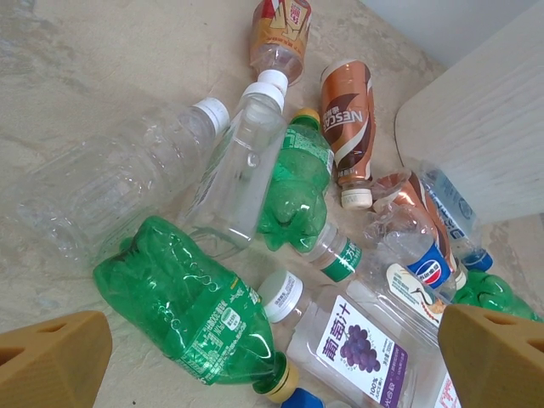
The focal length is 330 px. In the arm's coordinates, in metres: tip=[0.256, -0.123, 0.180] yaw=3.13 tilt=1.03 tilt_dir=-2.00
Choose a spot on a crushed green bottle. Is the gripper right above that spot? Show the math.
Crushed green bottle: at (293, 216)
Where the gripper would land: (133, 342)
Offset right in the picture ~ 0.087 m
Offset up in the picture ~ 0.089 m
Picture right, in the arm's axes = (cos(yaw), sin(yaw)) = (cos(3.13), sin(3.13)) = (-1.000, 0.012)
Picture up, in the arm's axes = (-sin(yaw), cos(yaw)) = (-0.012, -1.000)
Move = offset right * picture right + offset up * picture up = 0.087 * (-1.000, 0.012) + 0.089 * (-0.012, -1.000) = (-0.088, -0.088) m
Target = tip + move = (0.256, -0.123) + (-0.088, -0.088) = (0.168, -0.211) m
Distance to move = sqrt((-0.088)**2 + (-0.088)**2) = 0.124 m
Lined up (within 0.02 m)? 0.124 >= 0.02, so no
